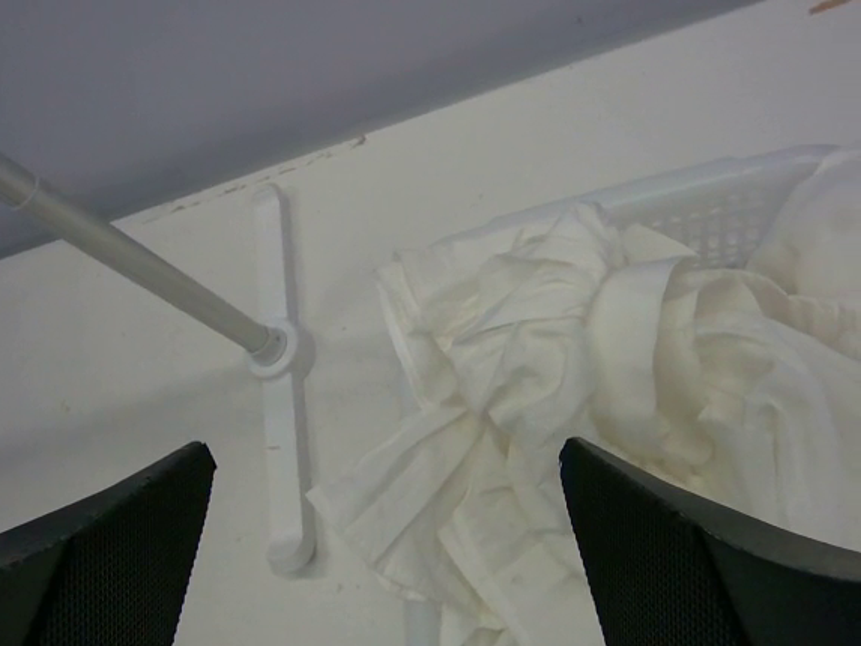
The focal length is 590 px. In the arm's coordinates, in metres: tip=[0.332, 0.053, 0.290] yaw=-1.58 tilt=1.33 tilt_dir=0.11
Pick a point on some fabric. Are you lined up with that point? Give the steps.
Fabric: pixel (562, 391)
Spot straight below the gripper: (532, 537)
Offset right in the image ≈ 0.027 m
Offset up in the image ≈ 0.058 m
Image right, in the arm's axes = (cos(yaw), sin(yaw)) = (cos(-1.58), sin(-1.58)) = (-0.009, -1.000)
Image up, in the arm's axes = (-sin(yaw), cos(yaw)) = (1.000, -0.009)
Move = offset right × image right + offset up × image up = 0.027 × (-0.009, -1.000) + 0.058 × (1.000, -0.009) = (0.058, -0.028) m
Target = tip + move = (0.332, 0.053) + (0.058, -0.028) = (0.390, 0.025) m
Distance to move = √(0.058² + (-0.028)²) = 0.064 m
Lined up (within 0.02 m)? 0.064 ≥ 0.02, so no
